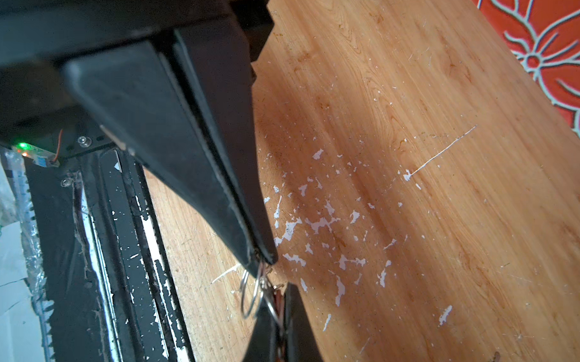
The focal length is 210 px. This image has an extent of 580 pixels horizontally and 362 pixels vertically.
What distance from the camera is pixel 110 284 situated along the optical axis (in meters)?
0.234

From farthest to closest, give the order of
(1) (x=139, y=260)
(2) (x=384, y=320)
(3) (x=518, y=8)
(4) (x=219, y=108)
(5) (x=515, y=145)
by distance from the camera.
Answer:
(3) (x=518, y=8) → (5) (x=515, y=145) → (2) (x=384, y=320) → (1) (x=139, y=260) → (4) (x=219, y=108)

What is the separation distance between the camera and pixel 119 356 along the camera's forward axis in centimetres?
21.8

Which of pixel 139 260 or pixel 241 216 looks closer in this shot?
pixel 241 216

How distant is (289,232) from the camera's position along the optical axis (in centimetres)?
28.2

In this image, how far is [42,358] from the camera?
0.206m

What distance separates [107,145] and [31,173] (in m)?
0.085

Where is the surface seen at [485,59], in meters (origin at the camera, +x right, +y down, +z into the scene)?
(0.387, -0.224, 0.434)

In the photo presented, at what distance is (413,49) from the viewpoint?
41.0 cm

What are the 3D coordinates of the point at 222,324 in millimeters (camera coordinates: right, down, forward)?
(-77, 152, 242)

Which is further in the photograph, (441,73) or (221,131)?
(441,73)

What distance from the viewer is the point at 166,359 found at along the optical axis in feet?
0.741

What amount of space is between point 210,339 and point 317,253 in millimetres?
152

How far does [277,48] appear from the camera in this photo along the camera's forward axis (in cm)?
35.9

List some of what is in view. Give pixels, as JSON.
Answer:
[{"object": "key ring", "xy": [260, 281]}]

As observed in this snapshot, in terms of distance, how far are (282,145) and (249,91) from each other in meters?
0.245

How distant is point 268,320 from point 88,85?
8.1cm

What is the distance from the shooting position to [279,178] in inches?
11.78
